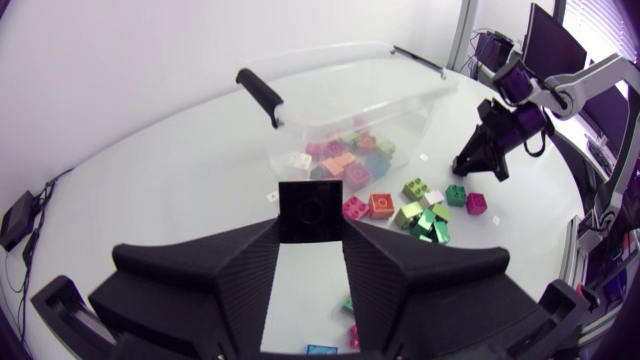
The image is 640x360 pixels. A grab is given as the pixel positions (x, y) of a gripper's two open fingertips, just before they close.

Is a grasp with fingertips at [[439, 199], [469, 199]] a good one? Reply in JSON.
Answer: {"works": false, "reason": "blocked"}

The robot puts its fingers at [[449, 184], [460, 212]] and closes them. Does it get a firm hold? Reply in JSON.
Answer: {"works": true}

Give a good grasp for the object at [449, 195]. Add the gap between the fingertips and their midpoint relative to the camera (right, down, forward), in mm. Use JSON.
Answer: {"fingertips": [[452, 183], [458, 214]], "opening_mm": 69, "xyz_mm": [249, 60, 331]}

